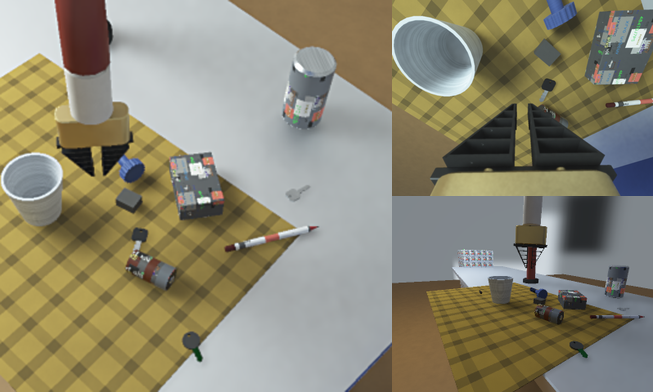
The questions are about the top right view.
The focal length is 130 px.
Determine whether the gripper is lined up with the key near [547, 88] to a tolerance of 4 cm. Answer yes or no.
no
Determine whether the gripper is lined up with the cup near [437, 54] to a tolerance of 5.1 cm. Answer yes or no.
no
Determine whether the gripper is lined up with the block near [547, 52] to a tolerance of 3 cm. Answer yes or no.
no
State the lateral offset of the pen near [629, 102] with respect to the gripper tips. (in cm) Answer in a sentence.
Measured left/right from the fingertips, the pen near [629, 102] sits 20.2 cm to the right.
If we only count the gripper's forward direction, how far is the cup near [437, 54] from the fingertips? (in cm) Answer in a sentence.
Along the gripper's pointing direction, the cup near [437, 54] lies ahead of the fingertips by 8.9 cm.
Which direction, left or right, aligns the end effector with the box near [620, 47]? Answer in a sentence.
To grasp the box near [620, 47], the jaws have to slide right.
